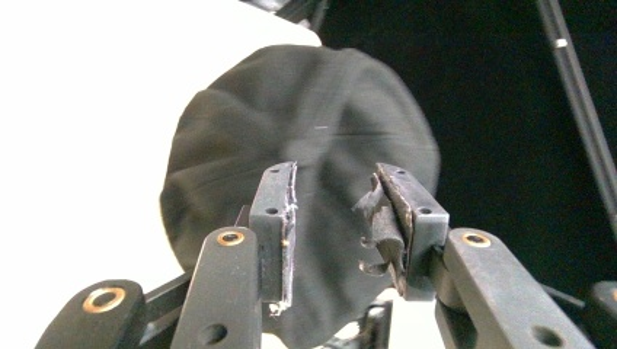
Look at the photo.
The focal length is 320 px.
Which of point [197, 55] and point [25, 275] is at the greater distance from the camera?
Point [197, 55]
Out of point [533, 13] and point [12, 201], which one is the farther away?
Point [533, 13]
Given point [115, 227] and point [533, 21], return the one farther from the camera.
Point [533, 21]
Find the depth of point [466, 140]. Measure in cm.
120.5 centimetres
